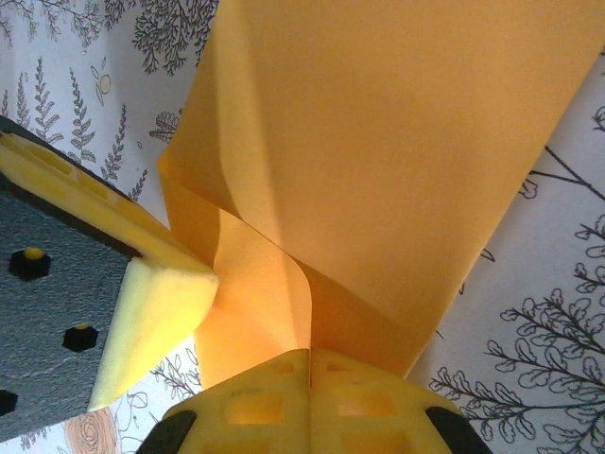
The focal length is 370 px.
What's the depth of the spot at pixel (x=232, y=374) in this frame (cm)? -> 10.8
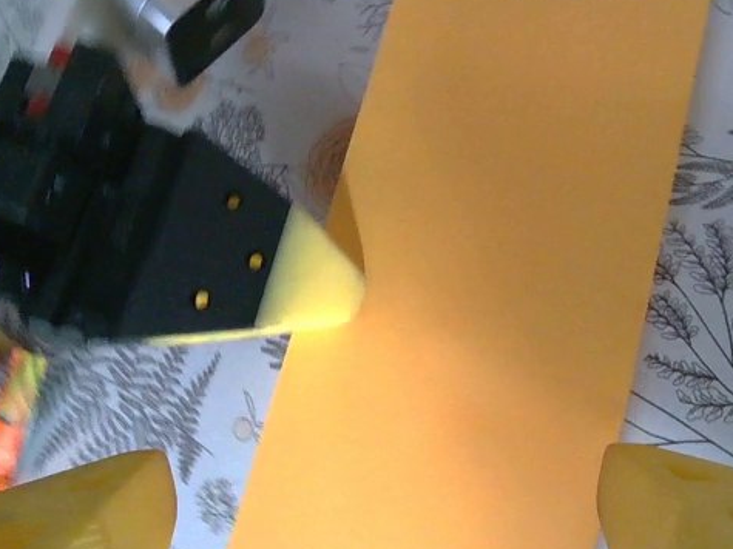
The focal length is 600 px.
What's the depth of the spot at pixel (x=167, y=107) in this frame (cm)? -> 27.6
